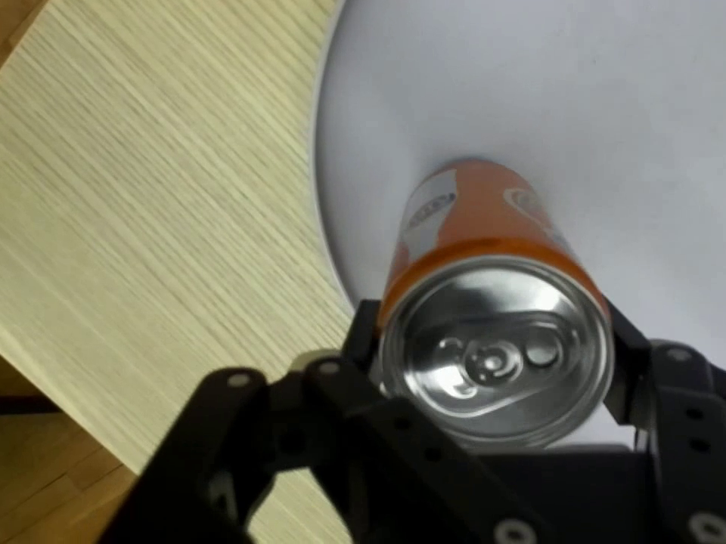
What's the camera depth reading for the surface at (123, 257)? roughly 258 millimeters
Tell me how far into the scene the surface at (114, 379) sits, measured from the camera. roughly 282 millimeters
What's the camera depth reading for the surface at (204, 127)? roughly 230 millimeters
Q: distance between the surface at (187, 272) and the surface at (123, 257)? roughly 31 millimeters
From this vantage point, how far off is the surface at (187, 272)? roughly 255 millimeters
